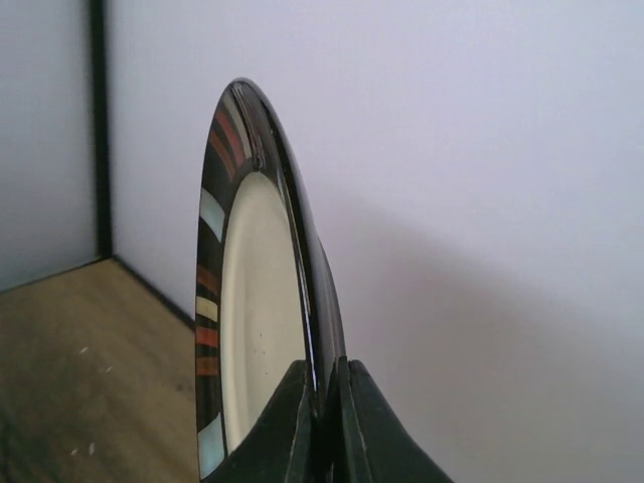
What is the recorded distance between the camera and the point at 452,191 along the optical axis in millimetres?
428

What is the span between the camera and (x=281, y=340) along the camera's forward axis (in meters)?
0.182

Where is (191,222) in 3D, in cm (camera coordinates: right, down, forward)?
(-23.4, -3.4, 71.6)

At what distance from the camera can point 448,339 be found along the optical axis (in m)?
0.485

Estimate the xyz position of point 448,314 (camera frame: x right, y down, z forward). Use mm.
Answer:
(156, 89, 475)

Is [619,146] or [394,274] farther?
[394,274]

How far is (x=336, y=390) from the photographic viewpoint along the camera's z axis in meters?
0.082

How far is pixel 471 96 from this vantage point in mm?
380

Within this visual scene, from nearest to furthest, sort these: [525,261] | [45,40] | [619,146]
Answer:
[619,146]
[525,261]
[45,40]

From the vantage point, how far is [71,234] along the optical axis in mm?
843

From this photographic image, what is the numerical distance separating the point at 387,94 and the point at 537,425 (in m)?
0.413

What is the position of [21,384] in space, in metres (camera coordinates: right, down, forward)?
(-0.446, 0.214, 0.580)

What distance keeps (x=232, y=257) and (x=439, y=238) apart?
299 mm

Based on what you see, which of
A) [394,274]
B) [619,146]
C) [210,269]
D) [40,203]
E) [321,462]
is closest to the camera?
[321,462]

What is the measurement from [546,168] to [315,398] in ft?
1.213

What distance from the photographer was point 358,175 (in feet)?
1.601

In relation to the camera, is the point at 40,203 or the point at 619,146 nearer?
the point at 619,146

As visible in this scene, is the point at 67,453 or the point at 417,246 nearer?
the point at 417,246

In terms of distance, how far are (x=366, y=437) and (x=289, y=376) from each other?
2.6 centimetres

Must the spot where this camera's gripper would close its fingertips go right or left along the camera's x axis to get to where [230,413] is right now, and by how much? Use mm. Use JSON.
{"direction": "left", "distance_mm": 53}

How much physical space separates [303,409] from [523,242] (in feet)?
1.291

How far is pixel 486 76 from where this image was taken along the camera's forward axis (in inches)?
14.45

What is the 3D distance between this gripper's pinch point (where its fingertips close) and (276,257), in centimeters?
9.1

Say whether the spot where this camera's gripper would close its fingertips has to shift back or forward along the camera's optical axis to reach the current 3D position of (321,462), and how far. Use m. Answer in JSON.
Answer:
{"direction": "back", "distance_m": 0.019}

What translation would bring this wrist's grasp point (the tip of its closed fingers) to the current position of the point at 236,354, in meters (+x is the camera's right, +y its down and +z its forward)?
(-0.050, 0.031, 0.131)

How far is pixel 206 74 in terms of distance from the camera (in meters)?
0.582

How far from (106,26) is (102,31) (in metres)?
0.022
